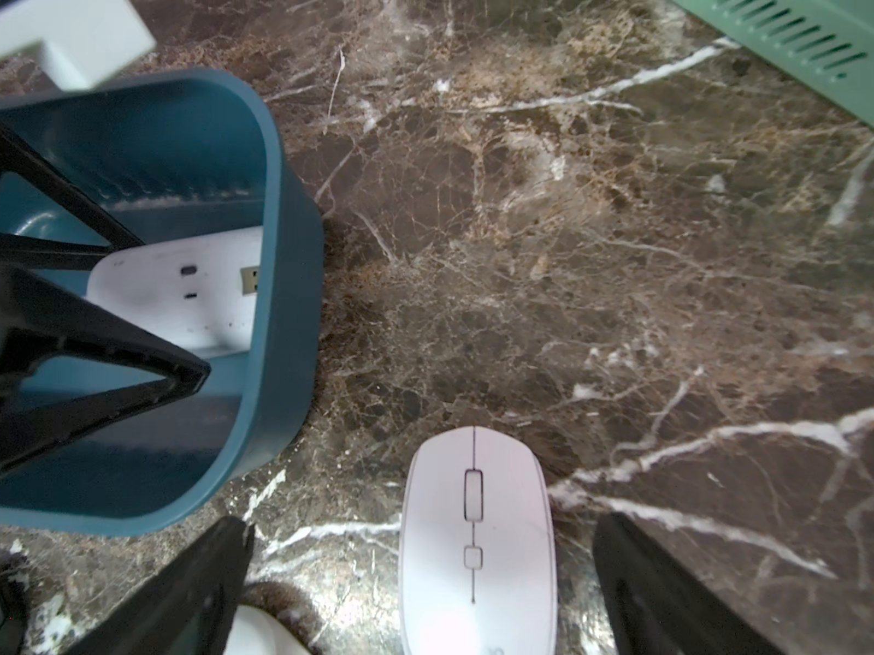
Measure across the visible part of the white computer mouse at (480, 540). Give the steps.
Physical size ≈ 5.6 cm
Endpoints: (400, 540), (553, 540)
Size in the image = 553 − 400 = 153 px
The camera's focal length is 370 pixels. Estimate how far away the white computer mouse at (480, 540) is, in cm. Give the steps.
Depth = focal length × physical size ÷ size in the image = 370 × 5.6 ÷ 153 = 13.5 cm
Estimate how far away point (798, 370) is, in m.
0.147
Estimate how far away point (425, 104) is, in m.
0.200
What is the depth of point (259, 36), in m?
0.233
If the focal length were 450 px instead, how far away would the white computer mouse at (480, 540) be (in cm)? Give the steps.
Depth = focal length × physical size ÷ size in the image = 450 × 5.6 ÷ 153 = 16.5 cm
